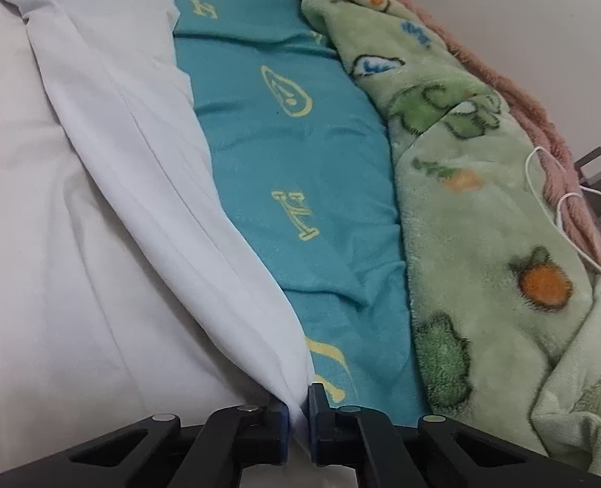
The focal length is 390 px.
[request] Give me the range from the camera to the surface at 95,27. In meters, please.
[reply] 0.208 meters
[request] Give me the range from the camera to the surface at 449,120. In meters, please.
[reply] 0.435 meters
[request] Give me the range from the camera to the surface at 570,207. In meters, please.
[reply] 0.382 meters
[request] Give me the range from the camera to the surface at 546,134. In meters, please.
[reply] 0.494 meters
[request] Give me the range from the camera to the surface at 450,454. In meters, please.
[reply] 0.069 meters
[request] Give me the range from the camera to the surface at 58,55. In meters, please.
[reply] 0.175 meters
